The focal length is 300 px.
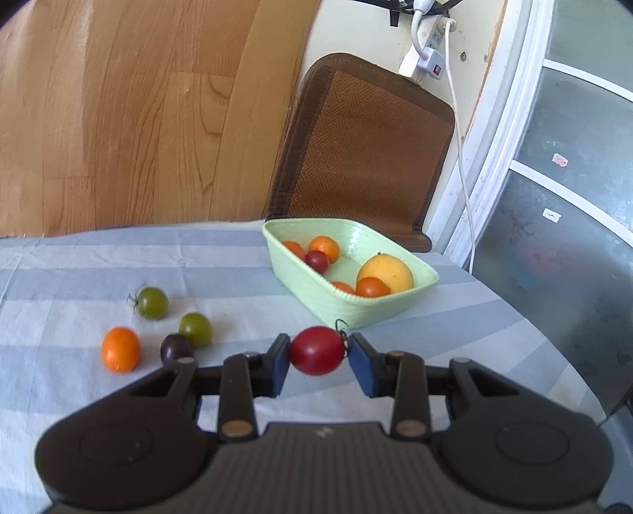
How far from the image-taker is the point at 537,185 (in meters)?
0.48

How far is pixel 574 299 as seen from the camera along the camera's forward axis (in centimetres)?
42.9

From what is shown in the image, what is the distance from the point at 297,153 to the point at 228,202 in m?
0.13

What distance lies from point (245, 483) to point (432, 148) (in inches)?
24.61

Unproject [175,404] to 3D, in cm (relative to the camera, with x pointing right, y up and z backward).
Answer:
(-3.9, -3.5, -6.5)

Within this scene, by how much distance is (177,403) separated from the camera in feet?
0.22

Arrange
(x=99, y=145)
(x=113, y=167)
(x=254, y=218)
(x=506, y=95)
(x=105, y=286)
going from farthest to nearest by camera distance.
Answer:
1. (x=506, y=95)
2. (x=254, y=218)
3. (x=113, y=167)
4. (x=99, y=145)
5. (x=105, y=286)

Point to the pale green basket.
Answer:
[336, 305]

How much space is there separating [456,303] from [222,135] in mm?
416

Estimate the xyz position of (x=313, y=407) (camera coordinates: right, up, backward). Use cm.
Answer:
(-0.8, -9.9, -20.0)

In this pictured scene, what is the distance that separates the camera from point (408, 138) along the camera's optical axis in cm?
49.5

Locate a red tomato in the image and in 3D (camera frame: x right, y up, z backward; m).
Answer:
(317, 350), at (-0.003, -0.038, -0.139)

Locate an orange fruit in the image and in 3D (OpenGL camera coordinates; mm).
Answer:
(121,349), at (-137, -52, -160)

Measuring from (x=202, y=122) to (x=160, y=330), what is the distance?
0.28 metres

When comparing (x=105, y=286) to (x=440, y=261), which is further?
(x=440, y=261)

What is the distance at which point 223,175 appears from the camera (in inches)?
15.60

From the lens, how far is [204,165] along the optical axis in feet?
1.23

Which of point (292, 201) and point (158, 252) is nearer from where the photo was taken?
point (158, 252)

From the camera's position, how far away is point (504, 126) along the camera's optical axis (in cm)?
52.3

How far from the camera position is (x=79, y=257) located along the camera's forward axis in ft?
0.84
